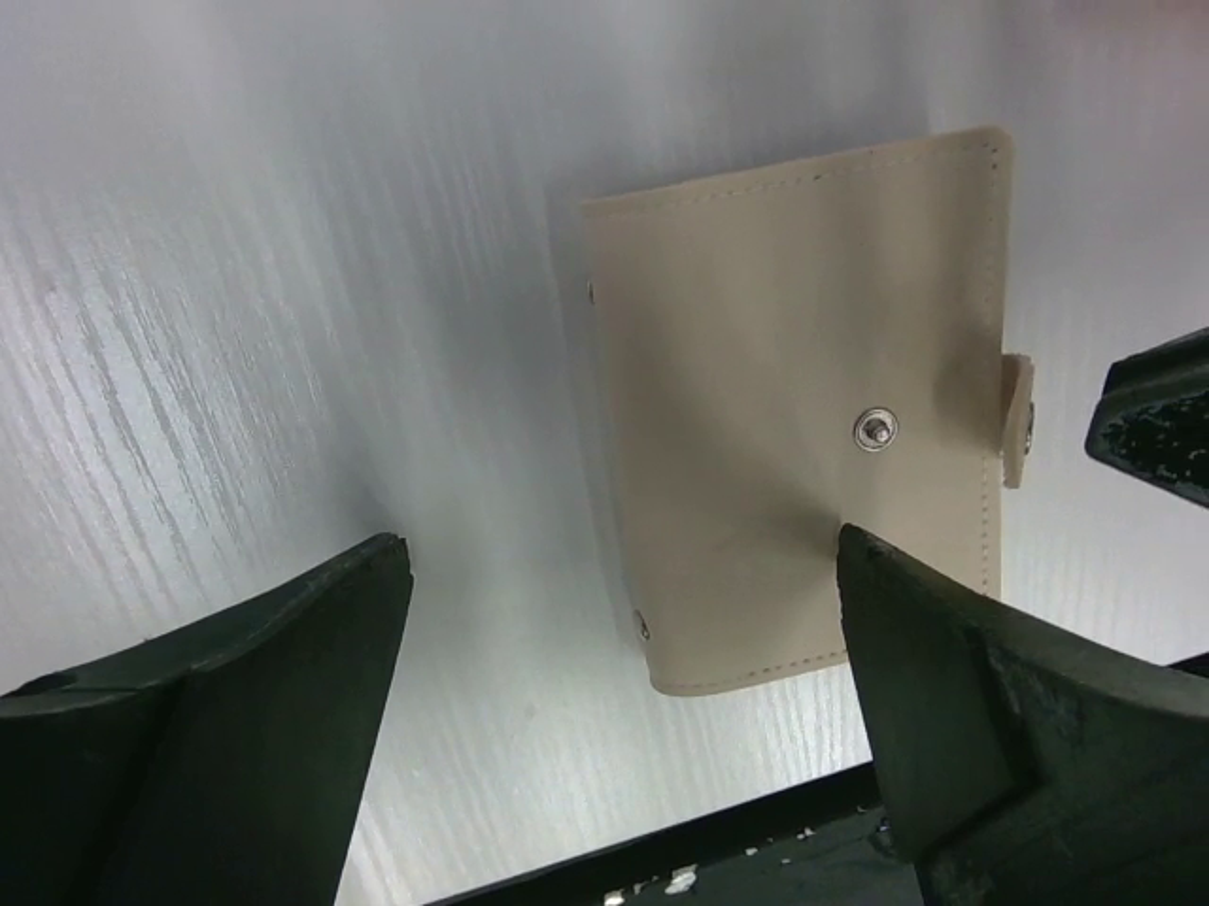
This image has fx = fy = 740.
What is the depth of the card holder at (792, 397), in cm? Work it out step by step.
Actual size ≈ 8.2 cm
Opposite edges: (611, 438), (1028, 391)
Apparent size = sqrt((1028 - 611)^2 + (438 - 391)^2) = 420 px
Distance = focal length * actual size / apparent size = 740 * 8.2 / 420 = 14.4 cm
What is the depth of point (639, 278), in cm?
13.3
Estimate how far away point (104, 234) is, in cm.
12.3
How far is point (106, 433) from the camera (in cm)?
13.3
